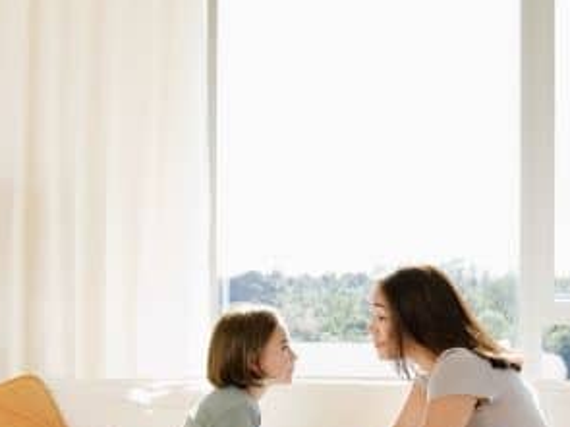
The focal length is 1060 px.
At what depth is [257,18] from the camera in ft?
13.7

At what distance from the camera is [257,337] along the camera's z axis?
2613 mm

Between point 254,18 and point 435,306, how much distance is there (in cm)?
191

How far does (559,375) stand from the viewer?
156 inches

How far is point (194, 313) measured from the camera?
3860 millimetres

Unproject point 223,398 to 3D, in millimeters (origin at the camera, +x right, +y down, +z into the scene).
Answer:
(-153, 458, 2599)

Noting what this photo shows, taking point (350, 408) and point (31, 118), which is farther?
point (31, 118)

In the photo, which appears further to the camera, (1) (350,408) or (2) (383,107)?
(2) (383,107)

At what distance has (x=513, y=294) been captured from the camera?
13.2 ft

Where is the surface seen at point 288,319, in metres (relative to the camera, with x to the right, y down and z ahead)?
(0.02, 0.41, 4.08)

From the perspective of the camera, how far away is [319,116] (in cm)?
413

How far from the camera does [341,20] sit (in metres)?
4.17

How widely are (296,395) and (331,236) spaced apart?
114 centimetres

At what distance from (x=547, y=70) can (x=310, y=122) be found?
0.91m

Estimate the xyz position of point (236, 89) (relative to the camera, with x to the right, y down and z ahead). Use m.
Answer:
(-0.18, -0.47, 4.15)

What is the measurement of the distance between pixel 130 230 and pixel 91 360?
49 cm

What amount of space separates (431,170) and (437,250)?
0.99ft

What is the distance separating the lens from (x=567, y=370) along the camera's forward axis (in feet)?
13.0

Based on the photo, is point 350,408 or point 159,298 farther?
point 159,298

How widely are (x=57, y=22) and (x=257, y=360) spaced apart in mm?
1856

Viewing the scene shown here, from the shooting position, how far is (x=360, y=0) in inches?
164
